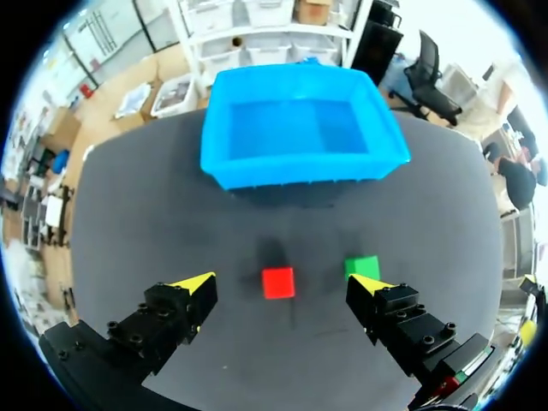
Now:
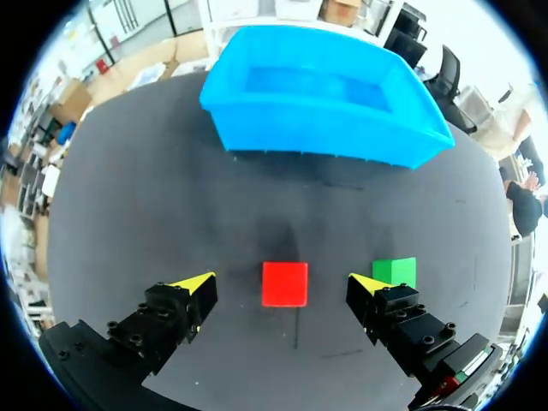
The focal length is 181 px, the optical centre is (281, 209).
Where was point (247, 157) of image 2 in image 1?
[241, 193]
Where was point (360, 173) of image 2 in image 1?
[331, 193]
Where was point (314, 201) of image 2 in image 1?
[295, 221]
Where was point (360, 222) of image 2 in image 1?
[332, 232]
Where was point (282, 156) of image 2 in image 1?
[267, 188]
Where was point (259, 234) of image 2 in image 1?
[257, 250]
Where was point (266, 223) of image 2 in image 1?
[261, 241]
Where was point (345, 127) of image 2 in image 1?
[310, 166]
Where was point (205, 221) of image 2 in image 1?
[217, 245]
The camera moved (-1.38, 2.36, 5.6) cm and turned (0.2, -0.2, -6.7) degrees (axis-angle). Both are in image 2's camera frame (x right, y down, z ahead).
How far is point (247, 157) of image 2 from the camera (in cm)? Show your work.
Match in image 1: (241, 193)
Lens distortion: small
Without the rotation = (241, 193) rotated by (-0.2, 0.2, 6.7) degrees = (244, 189)
Parallax in y = 189 - 157 = 32 px
Pixels from centre = 189 - 209 = -20 px
Depth = (focal length · move down - pixels from centre · move ahead) / parallax = (181 · 2.36 - (-20) · 5.6) / 32 = (427.16 - (-112)) / 32 = 539.16 / 32 = 16.8 cm
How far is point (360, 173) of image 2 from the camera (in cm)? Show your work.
Match in image 1: (331, 193)
Lens distortion: too large to triangulate
Depth ≈ 16.7 cm
